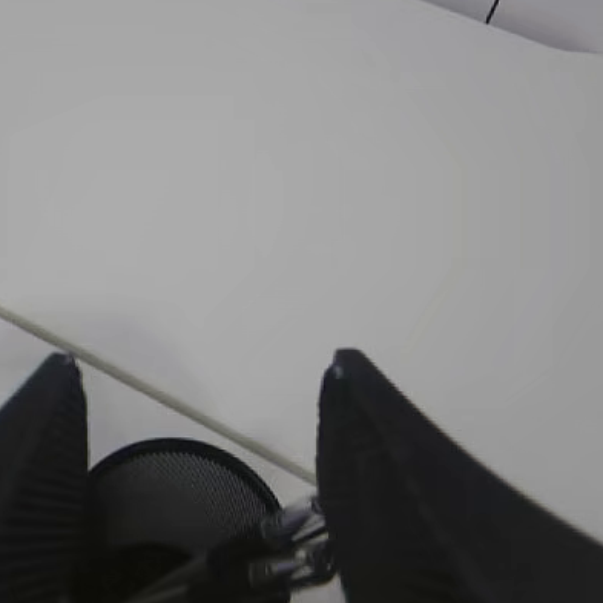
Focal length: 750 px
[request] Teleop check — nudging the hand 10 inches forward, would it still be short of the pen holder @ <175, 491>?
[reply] Nope
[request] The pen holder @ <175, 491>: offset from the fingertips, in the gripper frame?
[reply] 0.3 inches left, 6.3 inches down, 5.4 inches forward
